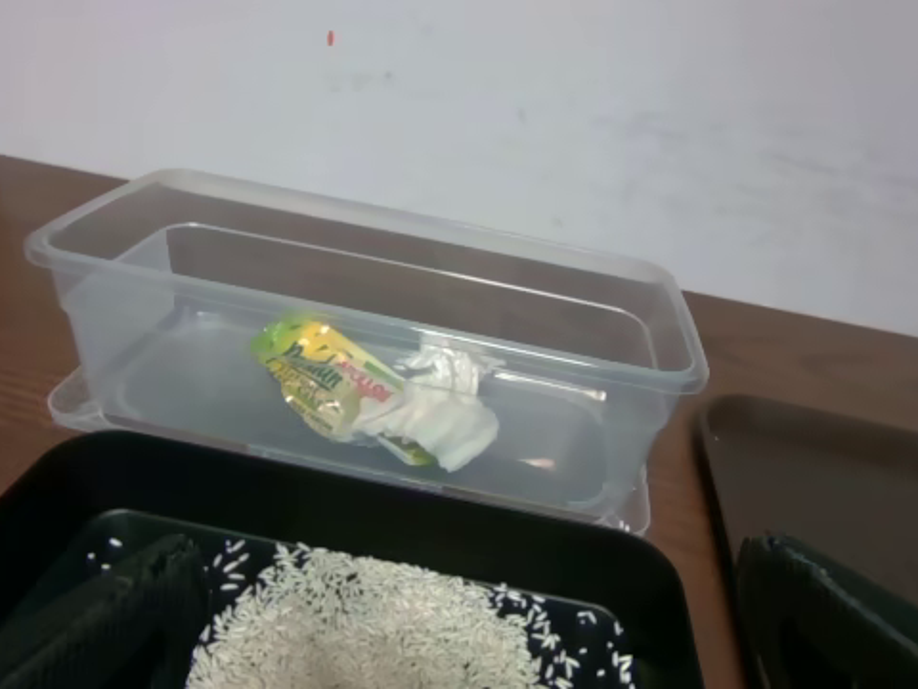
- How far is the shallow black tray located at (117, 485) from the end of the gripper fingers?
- Measured at the fingertips, my distance to the shallow black tray located at (117, 485) is 9.7 inches.
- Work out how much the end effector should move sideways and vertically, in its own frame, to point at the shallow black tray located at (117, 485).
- The alignment correction needed for the shallow black tray located at (117, 485) in gripper coordinates is 6.3 inches left and 4.3 inches down.
